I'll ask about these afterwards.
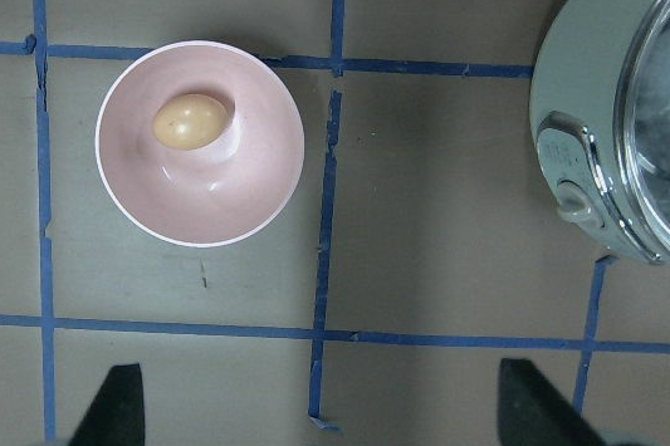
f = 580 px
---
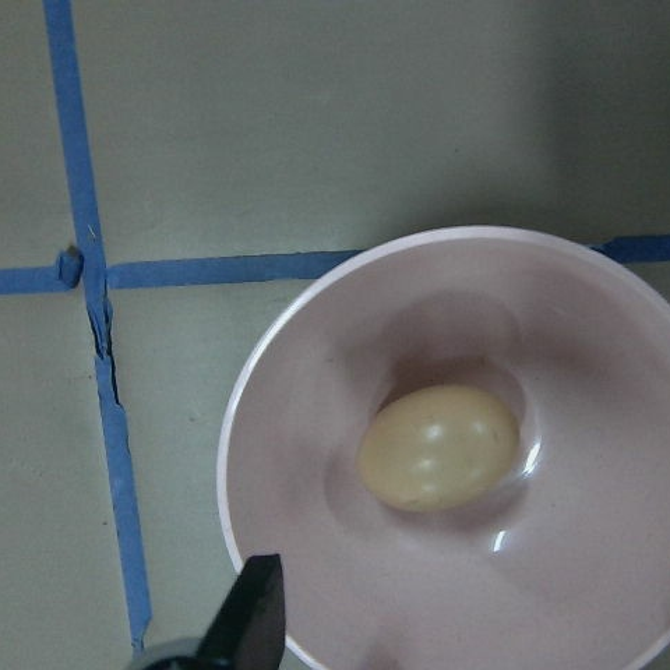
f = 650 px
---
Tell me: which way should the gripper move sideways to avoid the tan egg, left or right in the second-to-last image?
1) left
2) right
2
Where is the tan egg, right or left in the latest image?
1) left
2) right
2
